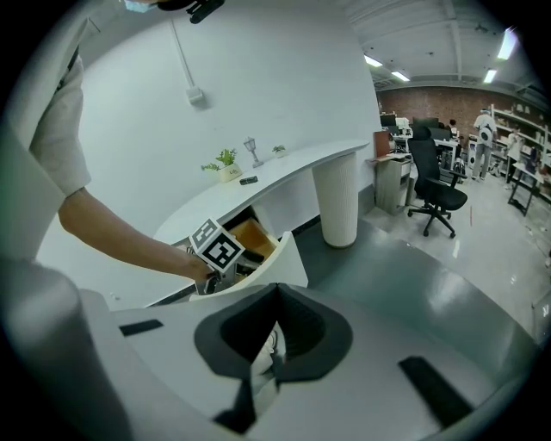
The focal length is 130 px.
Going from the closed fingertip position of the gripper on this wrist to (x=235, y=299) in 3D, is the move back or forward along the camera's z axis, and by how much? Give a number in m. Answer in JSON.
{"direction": "back", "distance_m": 0.031}

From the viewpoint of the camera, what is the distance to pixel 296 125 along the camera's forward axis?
0.863 metres

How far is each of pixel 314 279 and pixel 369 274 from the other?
1.300ft

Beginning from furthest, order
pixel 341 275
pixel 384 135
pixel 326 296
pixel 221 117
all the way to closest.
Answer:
pixel 384 135
pixel 341 275
pixel 221 117
pixel 326 296

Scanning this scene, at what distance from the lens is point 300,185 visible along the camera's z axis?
1.103 m

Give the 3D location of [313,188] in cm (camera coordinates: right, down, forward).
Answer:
(33.6, -29.1, 117.8)

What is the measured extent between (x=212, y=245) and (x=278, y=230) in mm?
995

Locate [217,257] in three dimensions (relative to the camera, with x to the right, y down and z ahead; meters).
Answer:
(-0.108, 0.069, 0.214)

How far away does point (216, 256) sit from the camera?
213 millimetres

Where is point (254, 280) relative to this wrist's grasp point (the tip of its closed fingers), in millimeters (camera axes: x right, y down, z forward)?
(-32, 48, 94)

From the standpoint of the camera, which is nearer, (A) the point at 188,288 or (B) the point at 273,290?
(B) the point at 273,290

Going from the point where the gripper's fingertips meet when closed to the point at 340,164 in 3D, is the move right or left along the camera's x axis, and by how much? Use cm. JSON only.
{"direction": "right", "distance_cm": 34.6}

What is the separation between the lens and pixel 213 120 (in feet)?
2.123

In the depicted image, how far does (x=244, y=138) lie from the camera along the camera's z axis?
30.30 inches

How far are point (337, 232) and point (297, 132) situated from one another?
0.826m

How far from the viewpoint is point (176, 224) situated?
1.335ft

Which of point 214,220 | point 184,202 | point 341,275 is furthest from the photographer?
point 341,275

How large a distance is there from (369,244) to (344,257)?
26.4 centimetres

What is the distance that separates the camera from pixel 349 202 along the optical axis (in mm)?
776

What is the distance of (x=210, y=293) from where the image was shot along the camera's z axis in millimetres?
241

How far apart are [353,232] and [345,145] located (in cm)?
65.0

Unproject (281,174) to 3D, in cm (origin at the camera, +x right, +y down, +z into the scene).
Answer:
(1.1, -15.8, 44.2)

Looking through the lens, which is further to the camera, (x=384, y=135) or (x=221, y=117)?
(x=384, y=135)

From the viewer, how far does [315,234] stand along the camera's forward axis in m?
1.243

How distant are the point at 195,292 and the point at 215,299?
1420mm

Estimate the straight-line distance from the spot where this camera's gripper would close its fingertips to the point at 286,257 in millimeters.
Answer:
147
